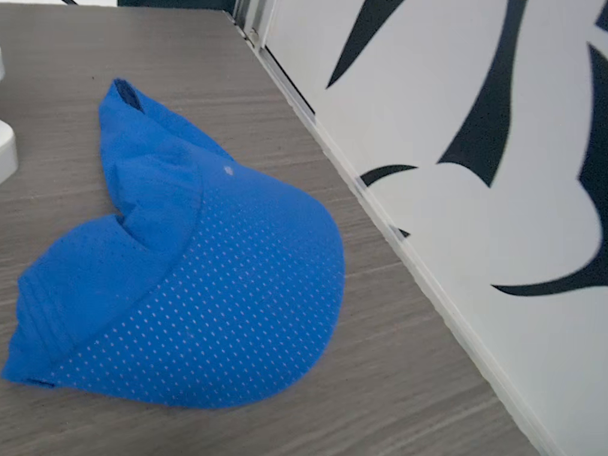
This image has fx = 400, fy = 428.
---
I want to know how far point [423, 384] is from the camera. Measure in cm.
The depth at point [423, 384] is 23.7 cm.

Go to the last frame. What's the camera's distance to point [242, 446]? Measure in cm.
Point [242, 446] is at a depth of 17.3 cm.

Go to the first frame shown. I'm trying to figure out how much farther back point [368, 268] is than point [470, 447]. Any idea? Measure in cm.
From the camera, point [368, 268] is more distant than point [470, 447] by 5.4 cm.

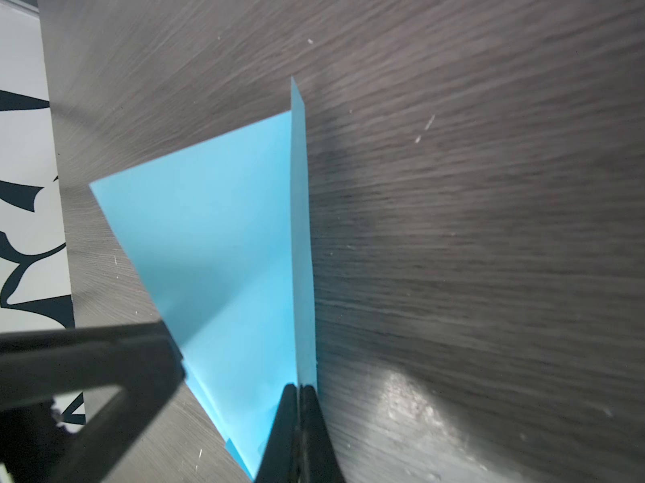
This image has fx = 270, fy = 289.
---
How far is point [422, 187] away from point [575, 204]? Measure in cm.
The vector from point [422, 187] to point [575, 204] has a length of 3.8 cm.

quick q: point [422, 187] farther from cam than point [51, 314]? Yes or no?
No

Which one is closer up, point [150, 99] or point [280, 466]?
Of the two, point [150, 99] and point [280, 466], the one nearest the camera is point [280, 466].

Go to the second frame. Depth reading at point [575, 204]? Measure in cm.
The camera is separated from point [575, 204] by 7.3 cm.

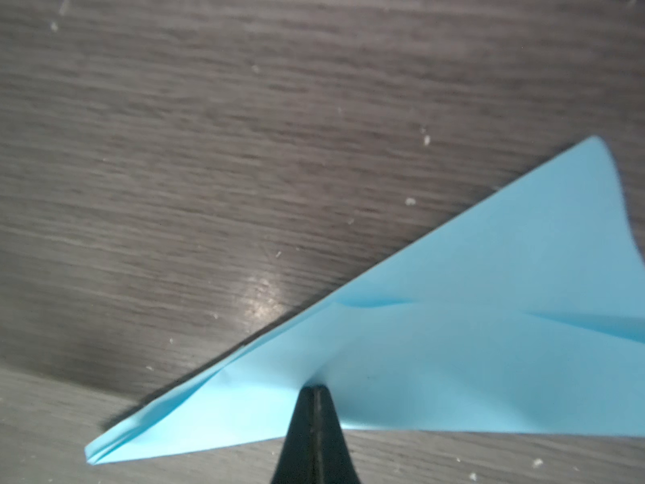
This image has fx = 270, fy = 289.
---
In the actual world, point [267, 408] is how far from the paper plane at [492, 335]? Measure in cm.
The segment joining point [267, 408] and the paper plane at [492, 335] has a length of 7.8 cm.

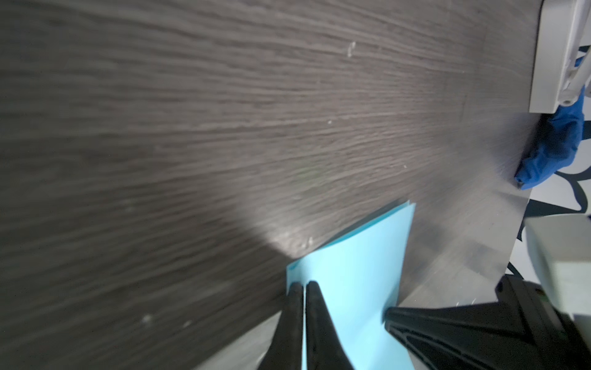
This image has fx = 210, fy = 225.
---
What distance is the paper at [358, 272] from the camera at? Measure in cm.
The photo places the paper at [358, 272] at a depth of 12.4 cm.

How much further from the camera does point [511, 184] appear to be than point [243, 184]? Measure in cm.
Relative to point [243, 184], point [511, 184] is further back by 26.2 cm.

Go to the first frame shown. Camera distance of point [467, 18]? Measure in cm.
Point [467, 18] is at a depth of 32.4 cm.

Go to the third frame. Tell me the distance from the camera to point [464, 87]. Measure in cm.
The depth of point [464, 87] is 6.3 cm.

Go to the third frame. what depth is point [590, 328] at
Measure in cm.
The z-distance from the camera to point [590, 328] is 7.4 cm.

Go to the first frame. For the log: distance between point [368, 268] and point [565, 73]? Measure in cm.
The distance separating point [368, 268] and point [565, 73] is roughly 14.6 cm.

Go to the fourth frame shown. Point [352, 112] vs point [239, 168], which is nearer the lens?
When point [352, 112] and point [239, 168] are compared by distance to the camera, the closer is point [239, 168].

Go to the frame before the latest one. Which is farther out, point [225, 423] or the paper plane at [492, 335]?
Comparing point [225, 423] with the paper plane at [492, 335], the object at greater depth is point [225, 423].

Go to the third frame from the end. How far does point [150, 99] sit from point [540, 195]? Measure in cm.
From point [540, 195] to point [150, 99] it is 24.8 cm.

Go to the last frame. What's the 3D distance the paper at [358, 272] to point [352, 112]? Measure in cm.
A straight line from the paper at [358, 272] to point [352, 112] would be 8.7 cm long.

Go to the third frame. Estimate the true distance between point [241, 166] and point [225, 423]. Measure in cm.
In the real scene, point [241, 166] and point [225, 423] are separated by 8.9 cm, point to point.

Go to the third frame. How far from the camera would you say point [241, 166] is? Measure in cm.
Looking through the camera, point [241, 166] is about 7.4 cm away.

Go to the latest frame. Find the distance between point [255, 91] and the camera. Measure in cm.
The camera is separated from point [255, 91] by 6.7 cm.

